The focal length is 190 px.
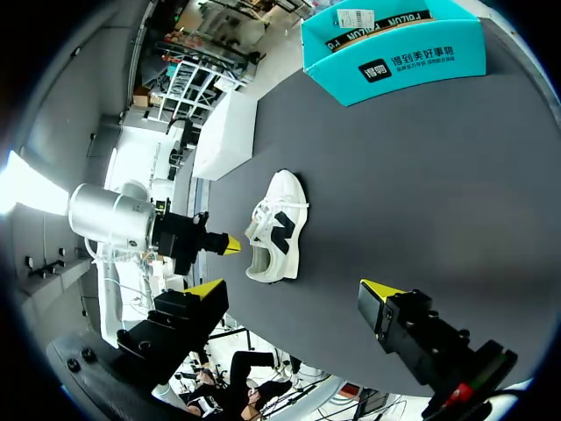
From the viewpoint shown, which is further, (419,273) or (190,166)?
(190,166)

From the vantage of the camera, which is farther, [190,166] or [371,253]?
[190,166]

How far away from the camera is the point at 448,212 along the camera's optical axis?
233mm

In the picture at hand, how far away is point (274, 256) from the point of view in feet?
1.361

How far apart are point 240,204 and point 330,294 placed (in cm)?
48.7

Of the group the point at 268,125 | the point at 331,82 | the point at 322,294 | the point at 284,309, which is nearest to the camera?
the point at 331,82

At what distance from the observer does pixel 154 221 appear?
261mm

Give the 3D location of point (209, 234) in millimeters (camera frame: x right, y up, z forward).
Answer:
(-168, -38, 341)

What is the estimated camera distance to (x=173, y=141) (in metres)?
3.875

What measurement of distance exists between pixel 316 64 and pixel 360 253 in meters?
0.387

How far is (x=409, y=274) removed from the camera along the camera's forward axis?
0.274m

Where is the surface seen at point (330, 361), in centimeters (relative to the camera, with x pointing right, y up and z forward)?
(9.3, -37.6, 35.7)

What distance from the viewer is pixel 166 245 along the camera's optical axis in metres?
0.268

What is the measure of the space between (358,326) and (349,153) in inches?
15.10

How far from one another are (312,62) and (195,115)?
540.4 centimetres

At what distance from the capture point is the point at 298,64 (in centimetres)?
179.2

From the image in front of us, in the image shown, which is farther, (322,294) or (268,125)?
(268,125)

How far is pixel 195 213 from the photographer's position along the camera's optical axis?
4.051ft

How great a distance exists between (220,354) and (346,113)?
168.89 inches

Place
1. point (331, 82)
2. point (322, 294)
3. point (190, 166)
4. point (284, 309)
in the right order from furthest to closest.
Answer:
point (190, 166), point (284, 309), point (322, 294), point (331, 82)

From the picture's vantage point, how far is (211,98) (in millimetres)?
3544

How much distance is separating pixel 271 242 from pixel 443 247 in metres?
0.354

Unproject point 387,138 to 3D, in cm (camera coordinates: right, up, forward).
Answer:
(19.4, 16.0, 32.0)
